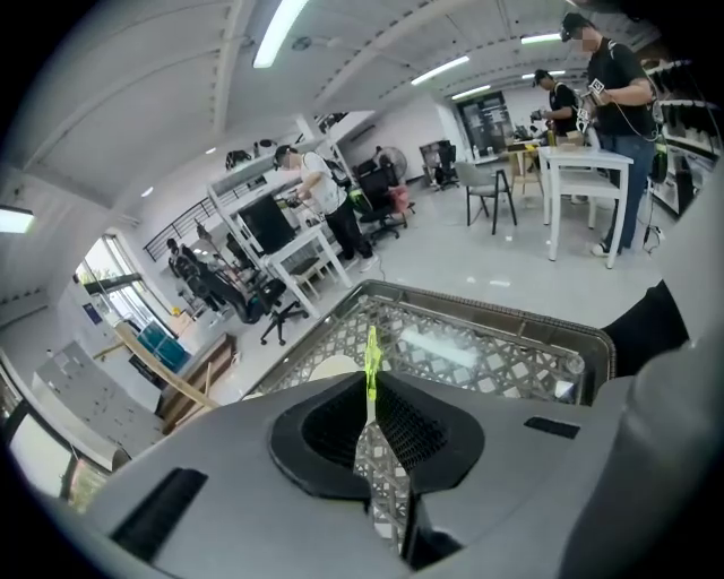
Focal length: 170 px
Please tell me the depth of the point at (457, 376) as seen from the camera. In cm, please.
Close to 24.8 cm.
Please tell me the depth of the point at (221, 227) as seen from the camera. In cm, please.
Close to 557.1 cm.
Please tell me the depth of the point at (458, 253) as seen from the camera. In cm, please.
Close to 161.7 cm.
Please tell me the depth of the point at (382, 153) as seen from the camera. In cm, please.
Close to 435.8 cm.
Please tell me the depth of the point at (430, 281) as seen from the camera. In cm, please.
Close to 150.2 cm.
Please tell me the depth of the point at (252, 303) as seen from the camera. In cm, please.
Close to 160.7 cm.
